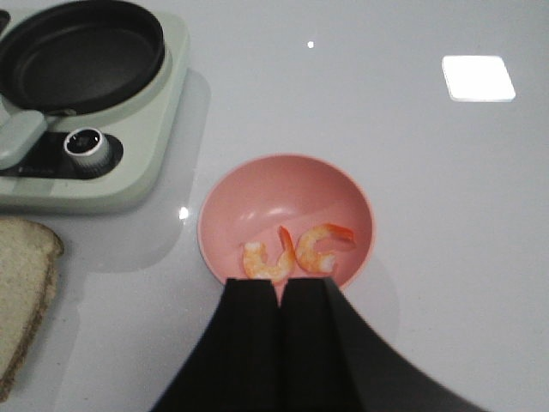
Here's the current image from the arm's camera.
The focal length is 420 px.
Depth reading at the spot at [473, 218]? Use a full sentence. The distance from the camera to the spot at [473, 218] comes out to 39.0 centimeters.
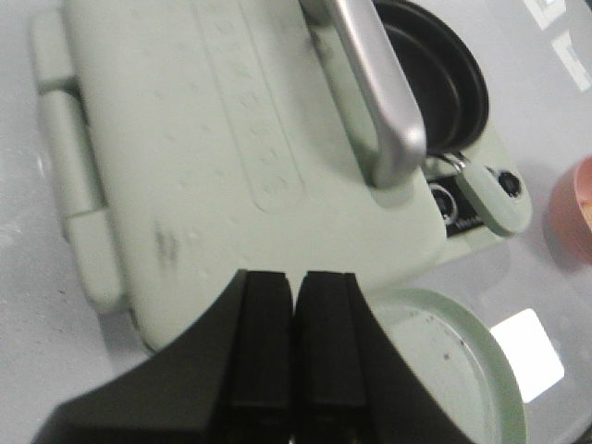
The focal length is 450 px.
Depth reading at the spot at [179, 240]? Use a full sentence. The distance from the camera to the spot at [179, 240] comes out to 23.4 centimeters.
